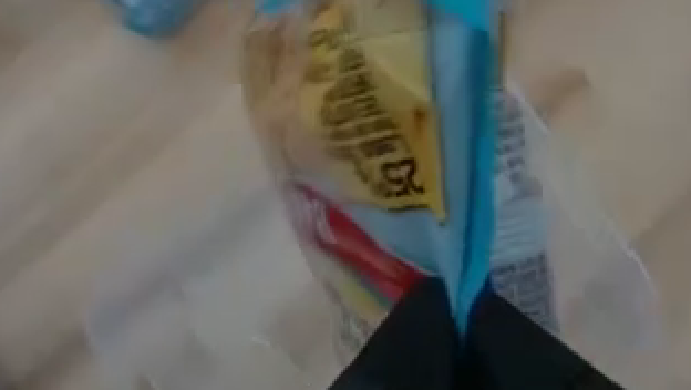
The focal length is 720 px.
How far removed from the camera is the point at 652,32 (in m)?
0.357

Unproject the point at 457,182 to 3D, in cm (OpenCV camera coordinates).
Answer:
(1.6, -0.2, 10.0)

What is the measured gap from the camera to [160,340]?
0.361 meters

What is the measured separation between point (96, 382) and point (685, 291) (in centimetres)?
28.8

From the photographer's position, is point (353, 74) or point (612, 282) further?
point (612, 282)

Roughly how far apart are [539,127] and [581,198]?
0.041m

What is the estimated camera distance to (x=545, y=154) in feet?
1.155

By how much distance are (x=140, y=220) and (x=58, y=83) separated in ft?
0.317

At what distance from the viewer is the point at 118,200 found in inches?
15.12

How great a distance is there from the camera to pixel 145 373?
0.359 meters

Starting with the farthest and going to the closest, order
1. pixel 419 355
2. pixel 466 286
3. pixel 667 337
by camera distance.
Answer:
pixel 667 337, pixel 466 286, pixel 419 355

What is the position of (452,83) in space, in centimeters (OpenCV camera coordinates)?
(1.5, -1.6, 10.0)

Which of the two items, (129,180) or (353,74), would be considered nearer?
(353,74)

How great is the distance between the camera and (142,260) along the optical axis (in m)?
0.373

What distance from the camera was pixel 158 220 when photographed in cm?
37.7

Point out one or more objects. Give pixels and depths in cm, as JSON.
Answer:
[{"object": "blue-edged yellow crinkly noodle packet", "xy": [395, 116], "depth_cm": 10.3}]

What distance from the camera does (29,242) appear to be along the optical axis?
0.387 metres

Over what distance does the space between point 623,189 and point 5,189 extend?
32.3 cm
